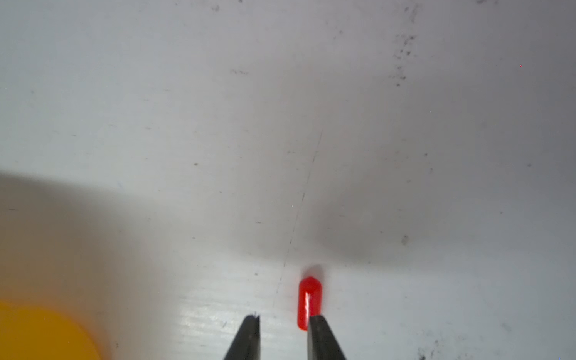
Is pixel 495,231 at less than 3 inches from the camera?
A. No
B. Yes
A. No

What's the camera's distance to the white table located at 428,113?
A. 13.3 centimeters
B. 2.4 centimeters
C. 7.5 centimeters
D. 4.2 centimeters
A. 13.3 centimeters

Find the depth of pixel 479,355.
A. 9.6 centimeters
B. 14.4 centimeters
B. 14.4 centimeters

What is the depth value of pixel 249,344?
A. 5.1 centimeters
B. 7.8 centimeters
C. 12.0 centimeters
B. 7.8 centimeters

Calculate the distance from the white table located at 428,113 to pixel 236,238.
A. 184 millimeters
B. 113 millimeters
B. 113 millimeters

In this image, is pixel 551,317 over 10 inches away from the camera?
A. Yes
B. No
B. No

